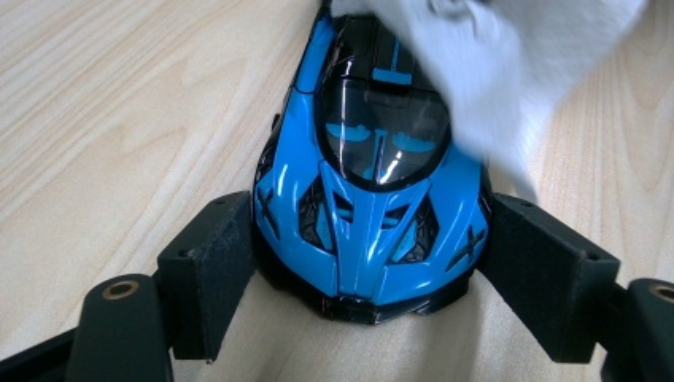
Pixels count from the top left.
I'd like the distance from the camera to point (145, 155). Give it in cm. 12.5
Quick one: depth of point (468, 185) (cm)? 8.5
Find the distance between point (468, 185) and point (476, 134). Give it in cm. 1.4
